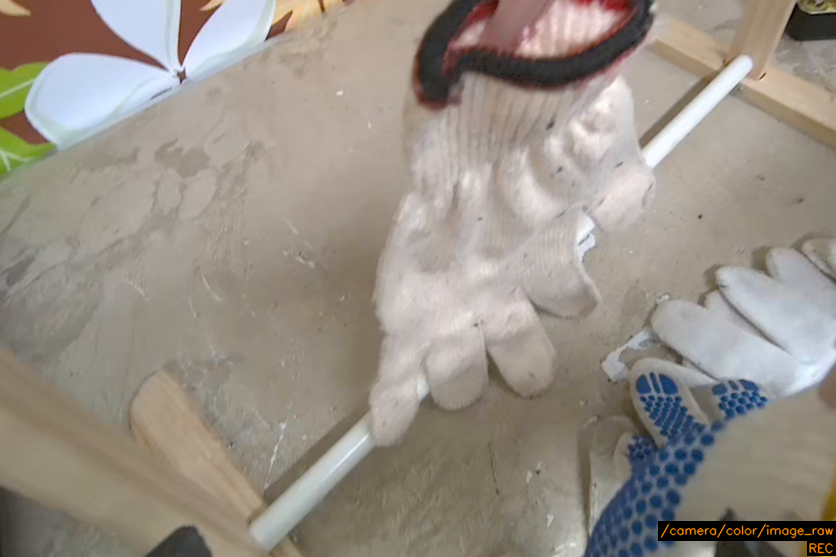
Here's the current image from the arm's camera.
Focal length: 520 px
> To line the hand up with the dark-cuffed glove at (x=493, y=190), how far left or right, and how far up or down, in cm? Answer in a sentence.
The offset is 0.8 centimetres to the right and 3.6 centimetres up.
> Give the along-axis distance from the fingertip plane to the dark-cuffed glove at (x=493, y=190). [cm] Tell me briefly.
Approx. 8.4 centimetres.
